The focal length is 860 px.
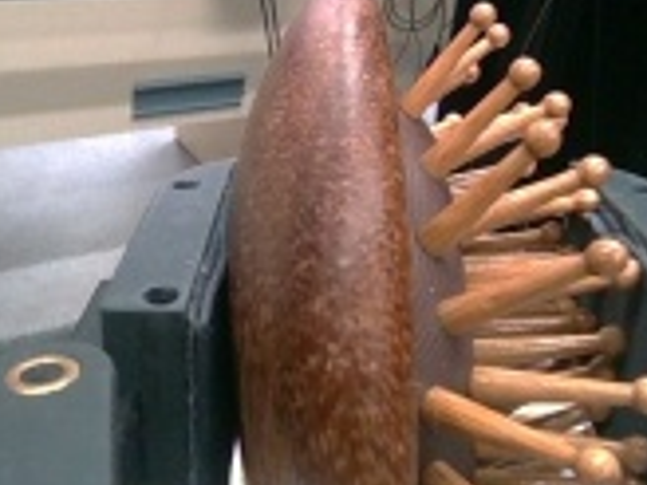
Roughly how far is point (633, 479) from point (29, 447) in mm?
58

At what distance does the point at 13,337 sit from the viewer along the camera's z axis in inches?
57.11

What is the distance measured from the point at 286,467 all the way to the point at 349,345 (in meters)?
0.012

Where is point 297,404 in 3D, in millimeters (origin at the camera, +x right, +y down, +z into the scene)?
(-2, 13, 72)

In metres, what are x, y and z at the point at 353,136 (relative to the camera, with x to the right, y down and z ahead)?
(0.003, -0.010, 0.080)

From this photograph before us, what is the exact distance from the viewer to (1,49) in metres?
1.265

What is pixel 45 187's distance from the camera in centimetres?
186.9

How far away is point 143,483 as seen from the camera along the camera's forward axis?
0.267ft

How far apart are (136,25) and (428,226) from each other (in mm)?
1343

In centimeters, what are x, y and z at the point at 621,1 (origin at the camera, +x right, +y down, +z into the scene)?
(48.1, -39.0, 136.0)

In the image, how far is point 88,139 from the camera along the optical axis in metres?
2.070

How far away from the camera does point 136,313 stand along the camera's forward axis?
7.7 cm

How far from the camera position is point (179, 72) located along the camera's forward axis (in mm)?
1450

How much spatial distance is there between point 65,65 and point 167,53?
0.173 metres

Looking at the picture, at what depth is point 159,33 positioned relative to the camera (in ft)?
4.544

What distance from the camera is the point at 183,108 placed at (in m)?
1.498
